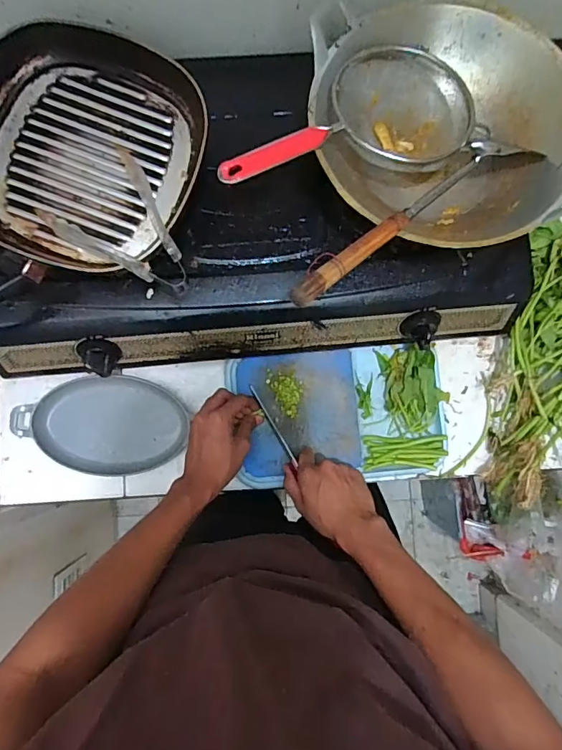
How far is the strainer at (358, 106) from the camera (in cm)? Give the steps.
Edges: (221, 162), (470, 145)
Actual span ≈ 27.3 cm
Apparent span = √((470 - 221)² + (162 - 145)²) = 250 px
Focal length ≈ 470 px
Distance = focal length × actual span / apparent span = 470 × 27.3 / 250 = 51.3 cm
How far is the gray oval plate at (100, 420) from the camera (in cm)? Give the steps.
Edges: (30, 425), (189, 425)
Actual span ≈ 22.6 cm
Apparent span = 189 - 30 = 159 px
Distance = focal length × actual span / apparent span = 470 × 22.6 / 159 = 66.8 cm
